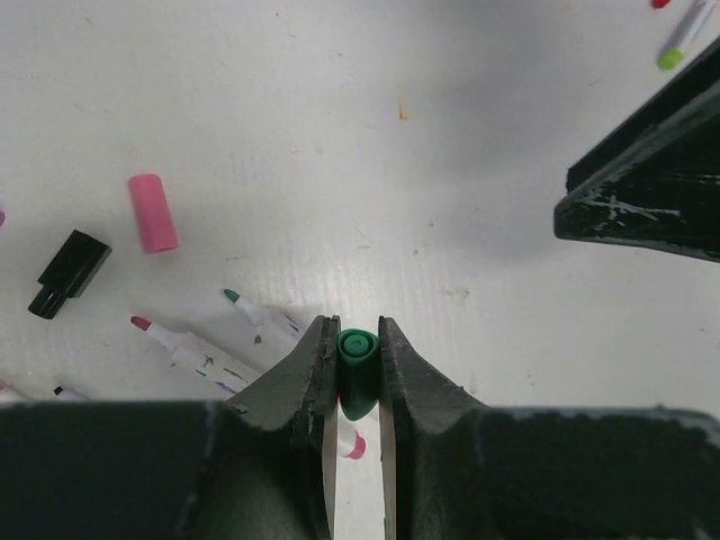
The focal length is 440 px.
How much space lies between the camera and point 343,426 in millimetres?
197

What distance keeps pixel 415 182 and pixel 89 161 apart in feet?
0.469

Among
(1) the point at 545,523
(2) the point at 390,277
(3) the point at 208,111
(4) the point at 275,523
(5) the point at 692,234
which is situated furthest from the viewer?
(2) the point at 390,277

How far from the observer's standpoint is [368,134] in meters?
0.213

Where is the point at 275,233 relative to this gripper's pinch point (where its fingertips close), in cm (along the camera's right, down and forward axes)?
(-3.8, -3.6, 4.7)

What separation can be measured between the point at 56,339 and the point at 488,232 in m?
0.201

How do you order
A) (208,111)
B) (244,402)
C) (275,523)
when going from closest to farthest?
1. (275,523)
2. (244,402)
3. (208,111)

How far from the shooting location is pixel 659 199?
0.128 m

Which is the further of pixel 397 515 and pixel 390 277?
pixel 390 277

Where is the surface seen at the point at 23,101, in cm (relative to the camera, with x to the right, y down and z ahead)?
(-12.9, -6.6, 16.6)

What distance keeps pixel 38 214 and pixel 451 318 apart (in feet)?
0.604

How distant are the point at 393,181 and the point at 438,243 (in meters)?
0.038

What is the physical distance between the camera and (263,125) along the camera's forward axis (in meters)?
0.197

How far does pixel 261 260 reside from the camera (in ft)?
0.636

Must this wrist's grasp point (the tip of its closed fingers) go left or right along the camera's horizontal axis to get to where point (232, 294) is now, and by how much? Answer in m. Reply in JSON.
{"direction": "left", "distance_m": 0.055}

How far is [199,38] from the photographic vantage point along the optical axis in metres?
0.189

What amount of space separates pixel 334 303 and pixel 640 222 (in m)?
0.124

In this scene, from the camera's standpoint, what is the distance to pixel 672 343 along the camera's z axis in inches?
10.85

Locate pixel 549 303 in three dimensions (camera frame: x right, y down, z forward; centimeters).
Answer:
(10.5, 1.6, 24.5)

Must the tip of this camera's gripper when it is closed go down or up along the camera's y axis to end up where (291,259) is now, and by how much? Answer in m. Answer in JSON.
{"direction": "up", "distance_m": 0.025}

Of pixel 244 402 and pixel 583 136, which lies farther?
pixel 583 136

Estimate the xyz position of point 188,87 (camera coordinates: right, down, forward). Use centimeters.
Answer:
(-7.3, -8.0, 18.7)

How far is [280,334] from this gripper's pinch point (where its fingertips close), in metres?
0.058

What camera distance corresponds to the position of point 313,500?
0.068m

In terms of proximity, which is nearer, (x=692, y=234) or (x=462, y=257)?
(x=692, y=234)

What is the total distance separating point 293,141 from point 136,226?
76 millimetres

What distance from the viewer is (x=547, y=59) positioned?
0.827 ft
